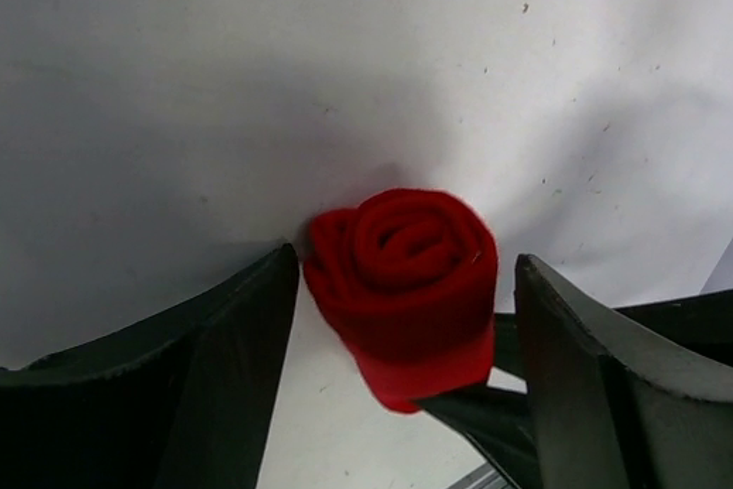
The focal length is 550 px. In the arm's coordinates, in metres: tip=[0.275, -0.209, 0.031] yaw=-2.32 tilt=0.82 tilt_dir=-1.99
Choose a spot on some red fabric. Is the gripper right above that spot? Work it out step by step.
Red fabric: at (401, 267)
Spot straight below the gripper: (403, 262)
Offset right in the picture ≈ -0.006 m
Offset up in the picture ≈ 0.007 m
Picture right, in the arm's axes = (cos(yaw), sin(yaw)) = (cos(-2.32), sin(-2.32)) = (-0.681, -0.732)
Picture up, in the arm's axes = (-sin(yaw), cos(yaw)) = (0.732, -0.681)
Move = offset right × picture right + offset up × picture up = -0.006 × (-0.681, -0.732) + 0.007 × (0.732, -0.681) = (0.009, 0.000) m
New position = tip + move = (0.275, -0.209) + (0.009, 0.000) = (0.284, -0.209) m
Distance to move = √(0.009² + 0.000²) = 0.009 m
Lined up (within 0.02 m)? 0.009 < 0.02, so yes
